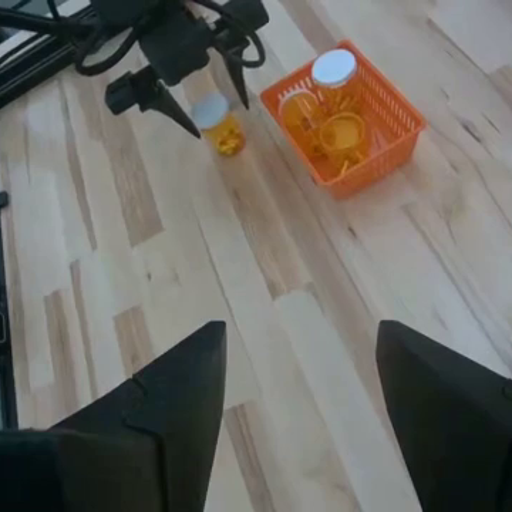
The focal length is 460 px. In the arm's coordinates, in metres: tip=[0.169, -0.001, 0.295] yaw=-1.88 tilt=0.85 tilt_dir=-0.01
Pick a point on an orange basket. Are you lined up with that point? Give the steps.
Orange basket: at (394, 121)
Where the gripper would land if it went straight down: (395, 435)
Error right in the picture ~ 0.037 m
Error up in the picture ~ 0.299 m
Picture right, in the arm's axes = (cos(yaw), sin(yaw)) = (cos(-1.88), sin(-1.88)) = (-0.304, -0.953)
Picture up, in the arm's axes = (-sin(yaw), cos(yaw)) = (0.953, -0.304)
Move = error right * picture right + error up * picture up = 0.037 * (-0.304, -0.953) + 0.299 * (0.953, -0.304) = (0.274, -0.126) m
New position = tip + move = (0.169, -0.001) + (0.274, -0.126) = (0.443, -0.127) m
Distance to move = sqrt(0.274**2 + (-0.126)**2) = 0.302 m
Lined up (within 0.02 m)? 0.302 >= 0.02, so no
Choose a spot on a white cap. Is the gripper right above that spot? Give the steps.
White cap: at (334, 68)
Where the gripper would land if it went straight down: (395, 435)
Error right in the picture ~ -0.013 m
Error up in the picture ~ 0.341 m
Picture right, in the arm's axes = (cos(yaw), sin(yaw)) = (cos(-1.88), sin(-1.88)) = (-0.304, -0.953)
Picture up, in the arm's axes = (-sin(yaw), cos(yaw)) = (0.953, -0.304)
Move = error right * picture right + error up * picture up = -0.013 * (-0.304, -0.953) + 0.341 * (0.953, -0.304) = (0.329, -0.091) m
New position = tip + move = (0.169, -0.001) + (0.329, -0.091) = (0.498, -0.092) m
Distance to move = sqrt(0.329**2 + (-0.091)**2) = 0.341 m
Lined up (within 0.02 m)? 0.341 >= 0.02, so no
